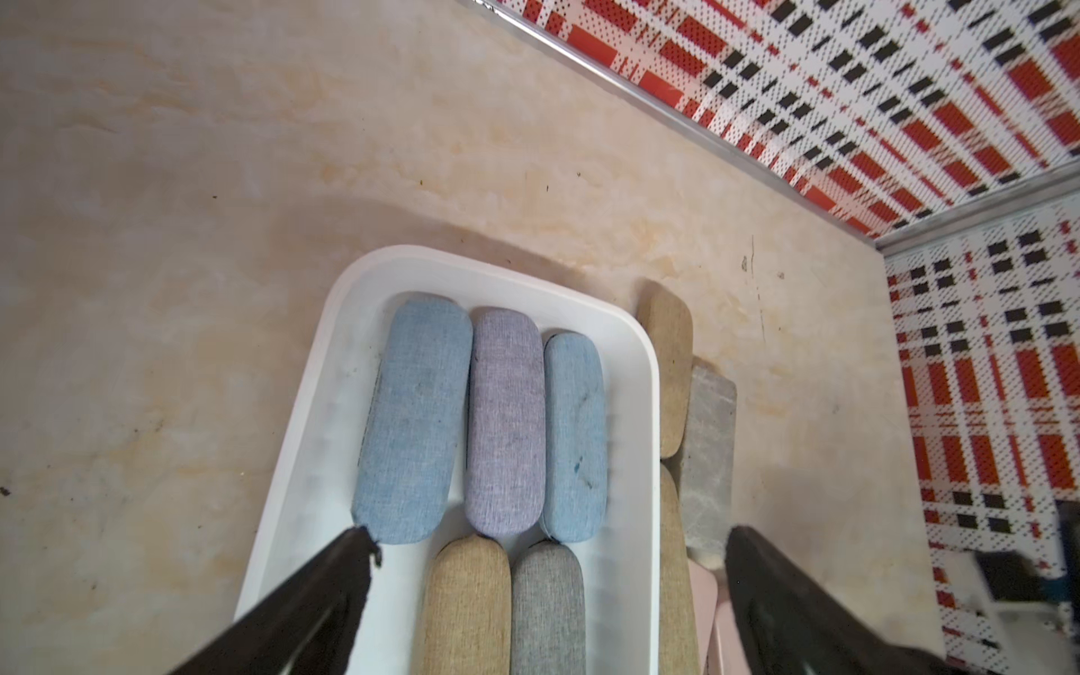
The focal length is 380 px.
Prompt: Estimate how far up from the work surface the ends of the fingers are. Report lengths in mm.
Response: 220 millimeters

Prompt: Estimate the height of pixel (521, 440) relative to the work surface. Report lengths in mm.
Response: 42 millimeters

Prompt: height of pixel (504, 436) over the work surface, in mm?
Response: 42 millimeters

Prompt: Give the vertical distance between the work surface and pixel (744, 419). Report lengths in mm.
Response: 0 millimeters

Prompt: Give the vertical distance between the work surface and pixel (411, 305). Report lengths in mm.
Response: 34 millimeters

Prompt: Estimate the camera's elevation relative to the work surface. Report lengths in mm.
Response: 314 millimeters

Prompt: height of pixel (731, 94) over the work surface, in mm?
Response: 29 millimeters

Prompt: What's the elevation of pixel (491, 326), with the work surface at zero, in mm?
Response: 36 millimeters

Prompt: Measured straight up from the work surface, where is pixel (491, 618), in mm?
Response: 41 millimeters

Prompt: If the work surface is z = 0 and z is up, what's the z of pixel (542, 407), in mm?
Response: 37 millimeters

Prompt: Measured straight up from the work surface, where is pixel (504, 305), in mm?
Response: 37 millimeters

